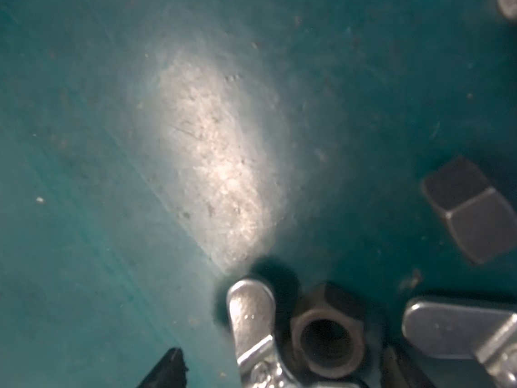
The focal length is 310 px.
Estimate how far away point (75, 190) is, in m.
0.111
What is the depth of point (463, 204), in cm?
6.4
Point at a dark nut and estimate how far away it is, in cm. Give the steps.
Position in the image: (329, 313)
Edges: (290, 332), (363, 329)
Size in the image = sqrt((363 - 290)^2 + (332 - 329)^2) = 73 px
Actual size: about 2.1 cm
Distance from the camera = focal length * actual size / size in the image = 310 * 2.1 / 73 = 8.9 cm
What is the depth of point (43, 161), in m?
0.112
